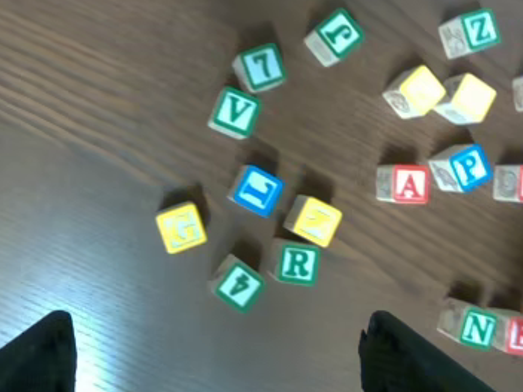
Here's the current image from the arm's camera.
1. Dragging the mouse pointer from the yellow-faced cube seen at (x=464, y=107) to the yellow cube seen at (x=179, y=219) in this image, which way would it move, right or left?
left
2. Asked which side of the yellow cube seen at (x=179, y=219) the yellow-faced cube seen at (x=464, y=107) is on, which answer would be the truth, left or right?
right
